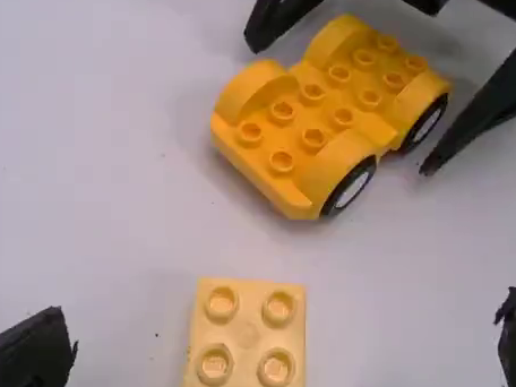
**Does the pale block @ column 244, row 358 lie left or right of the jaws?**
Left.

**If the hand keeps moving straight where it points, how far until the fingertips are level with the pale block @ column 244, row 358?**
Roughly 1.3 cm.

